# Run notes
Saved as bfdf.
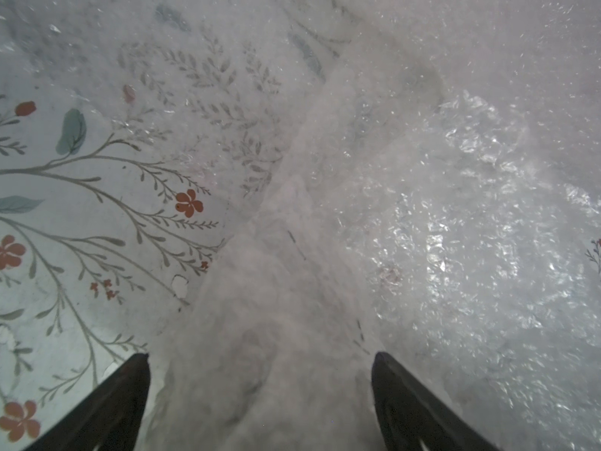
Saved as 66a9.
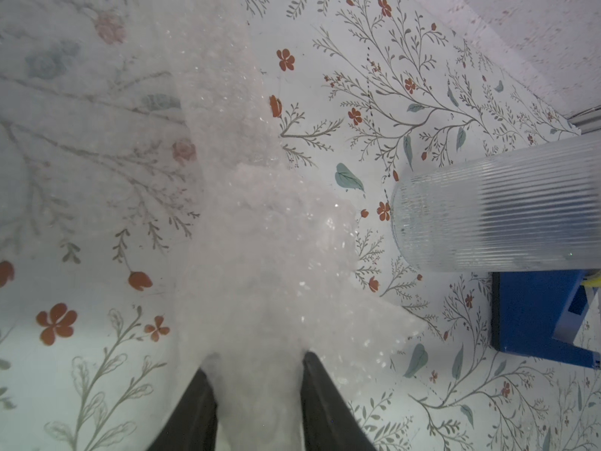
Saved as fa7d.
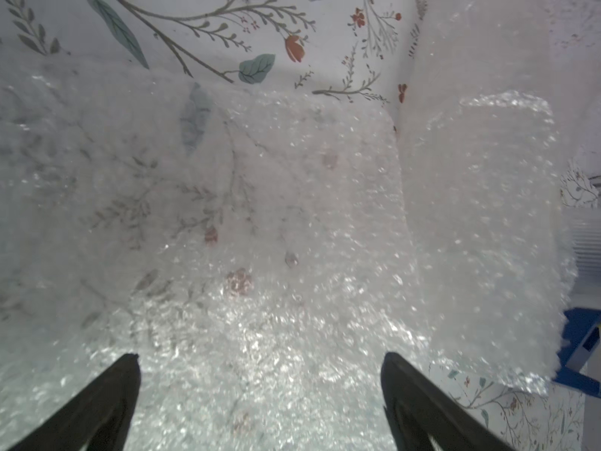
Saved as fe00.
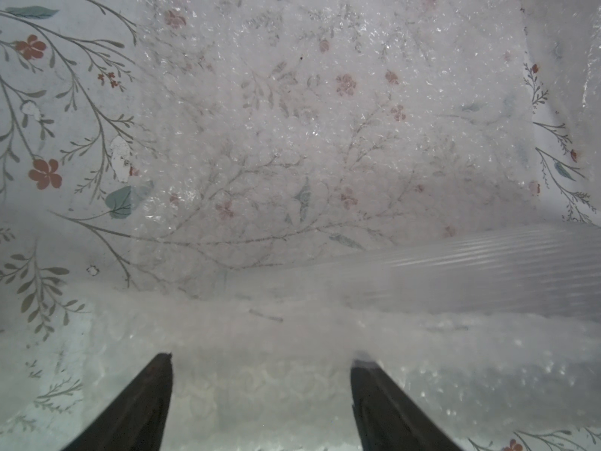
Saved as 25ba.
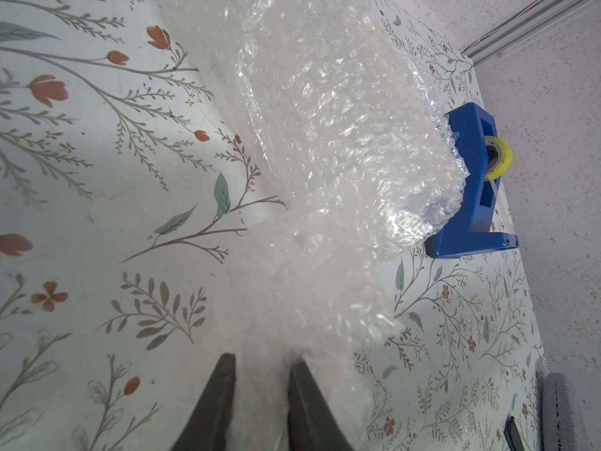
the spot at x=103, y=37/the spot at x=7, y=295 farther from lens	The spot at x=103, y=37
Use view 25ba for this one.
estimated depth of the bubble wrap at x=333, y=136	5 in
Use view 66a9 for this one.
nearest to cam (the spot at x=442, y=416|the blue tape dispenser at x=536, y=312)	The spot at x=442, y=416
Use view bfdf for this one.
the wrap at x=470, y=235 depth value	7 in
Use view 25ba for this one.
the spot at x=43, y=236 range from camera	4 in
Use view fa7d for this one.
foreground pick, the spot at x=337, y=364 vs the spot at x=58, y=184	The spot at x=58, y=184
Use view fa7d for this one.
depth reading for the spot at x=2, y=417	3 in
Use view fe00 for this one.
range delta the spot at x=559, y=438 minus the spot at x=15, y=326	4 in
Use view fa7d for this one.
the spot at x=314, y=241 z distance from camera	7 in
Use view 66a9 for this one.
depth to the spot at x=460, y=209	8 in
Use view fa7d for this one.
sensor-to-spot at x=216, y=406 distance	5 in
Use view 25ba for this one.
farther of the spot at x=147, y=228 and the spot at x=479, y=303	The spot at x=479, y=303
